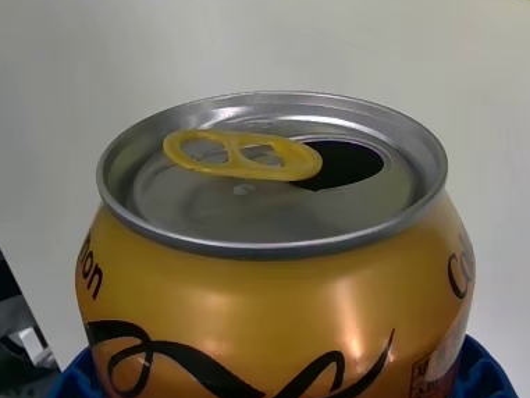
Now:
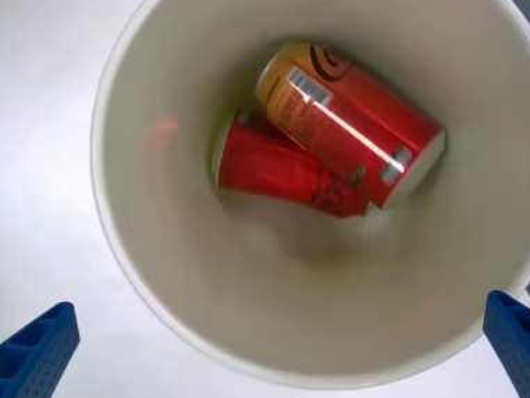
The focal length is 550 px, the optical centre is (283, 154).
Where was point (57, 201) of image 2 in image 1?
[264, 3]
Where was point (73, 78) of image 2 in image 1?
out of view
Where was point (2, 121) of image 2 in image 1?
out of view
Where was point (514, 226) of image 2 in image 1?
out of view
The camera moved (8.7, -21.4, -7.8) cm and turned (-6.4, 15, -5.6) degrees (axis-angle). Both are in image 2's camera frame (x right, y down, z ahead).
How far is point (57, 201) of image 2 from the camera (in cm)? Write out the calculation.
Same point in image 1: (264, 3)
Lens distortion: small
Without the rotation = (264, 3) rotated by (6.4, -15, 5.6) degrees = (131, -82)
Disparity in y = -82 − 201 = -283 px
Pixels from centre = -82 − 154 = -236 px
Depth = (focal length × move down − pixels from centre × move ahead) ÷ disparity = (550 × (-21.4) − (-236) × (-7.8)) ÷ (-283) = (-11770 − 1840.8) ÷ (-283) = -13610.8 ÷ (-283) = 48.1 cm
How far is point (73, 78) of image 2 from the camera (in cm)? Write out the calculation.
Same point in image 1: out of view, so can't triangulate
Depth ≈ 48.7 cm
